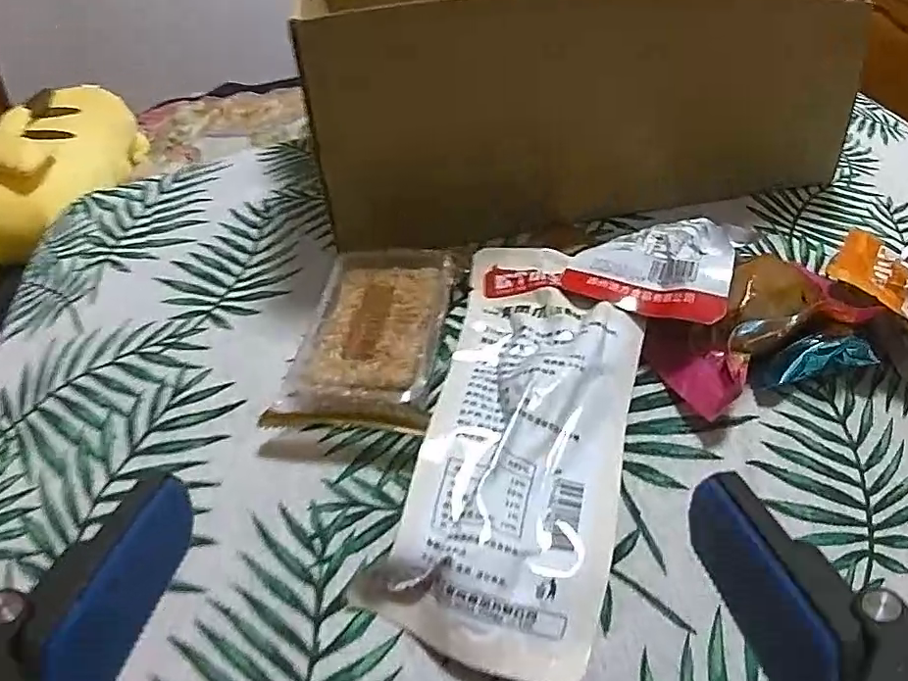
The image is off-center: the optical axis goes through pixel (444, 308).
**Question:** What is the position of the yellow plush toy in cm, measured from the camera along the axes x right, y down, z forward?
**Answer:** (-57.2, -19.9, 70.4)

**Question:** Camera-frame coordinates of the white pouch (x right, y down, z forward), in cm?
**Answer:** (2.3, 5.1, 18.1)

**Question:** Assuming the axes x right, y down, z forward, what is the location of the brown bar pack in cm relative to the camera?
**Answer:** (-2.6, 1.0, 23.1)

